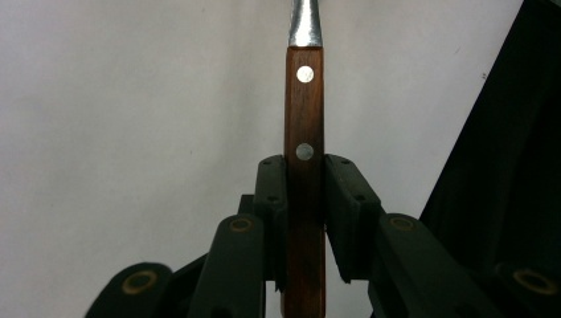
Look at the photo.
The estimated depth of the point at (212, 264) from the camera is 55 millimetres.
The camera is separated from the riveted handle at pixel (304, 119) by 87 millimetres.
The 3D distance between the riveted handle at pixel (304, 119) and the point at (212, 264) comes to 50 millimetres.
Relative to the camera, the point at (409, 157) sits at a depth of 149 millimetres.
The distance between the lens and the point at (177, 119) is 131 millimetres.
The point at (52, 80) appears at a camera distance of 123 millimetres.
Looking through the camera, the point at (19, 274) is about 120 millimetres away.
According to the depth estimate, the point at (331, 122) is 143 millimetres from the camera.
